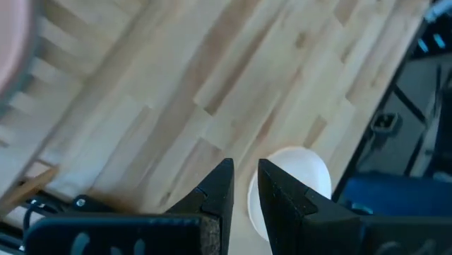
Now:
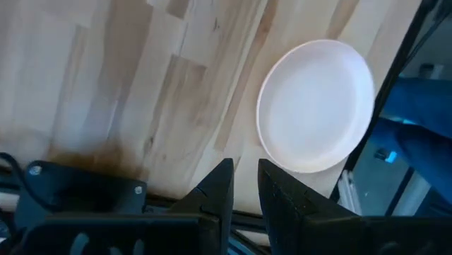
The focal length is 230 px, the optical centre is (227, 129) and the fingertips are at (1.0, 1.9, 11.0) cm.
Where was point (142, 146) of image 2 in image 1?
[159, 199]
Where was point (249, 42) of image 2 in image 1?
[252, 139]
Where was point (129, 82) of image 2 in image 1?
[165, 150]
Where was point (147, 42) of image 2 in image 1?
[186, 126]
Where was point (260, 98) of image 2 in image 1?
[252, 181]
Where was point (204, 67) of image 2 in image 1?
[219, 150]
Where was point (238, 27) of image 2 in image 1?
[247, 128]
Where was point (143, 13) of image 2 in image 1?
[189, 107]
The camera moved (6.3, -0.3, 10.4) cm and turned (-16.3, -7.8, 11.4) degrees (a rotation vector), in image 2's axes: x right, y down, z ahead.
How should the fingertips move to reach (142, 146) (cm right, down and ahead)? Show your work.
In image 1: (159, 199)
Lens distortion: small
With the camera's turn undone = (159, 199) rotated by (16.3, 7.8, -11.4) degrees = (202, 139)
Parallax in x = 202 - 142 = 60 px
Pixels from centre = 202 - 227 = -25 px
Depth = (focal length * move right - pixels from centre * move ahead) / parallax = (230 * 6.3 - (-25) * 10.4) / 60 = (1449 - (-260)) / 60 = 1709 / 60 = 28.5 cm
Right of the camera = (x - centre x) * depth / focal length = (142 - 227) * 28.5 / 230 = -10.5 cm
Down from the camera = (y - centre y) * depth / focal length = (146 - 129) * 28.5 / 230 = 2.1 cm
From the fingertips = (right, down, depth) - fingertips = (-10.5, 2.1, 28.5) - (1.0, 1.9, 11.0) = (-11.5, 0.2, 17.5) cm
Would closing now pinch that exact spot? no
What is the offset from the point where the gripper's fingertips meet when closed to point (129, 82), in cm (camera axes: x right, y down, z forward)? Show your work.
In image 1: (165, 150)
Lens distortion: small
With the camera's turn undone = (165, 150) rotated by (16.3, 7.8, -11.4) degrees = (196, 93)
Parallax in x = 196 - 129 = 67 px
Pixels from centre = 196 - 227 = -31 px
Depth = (focal length * move right - pixels from centre * move ahead) / parallax = (230 * 6.3 - (-31) * 10.4) / 67 = (1449 - (-322.4)) / 67 = 1771.4 / 67 = 26.4 cm
Right of the camera ~ -11.4 cm
Down from the camera ~ -5.4 cm
From the fingertips = (right, down, depth) - fingertips = (-11.4, -5.4, 26.4) - (1.0, 1.9, 11.0) = (-12.4, -7.3, 15.4) cm
Would closing now pinch that exact spot? no
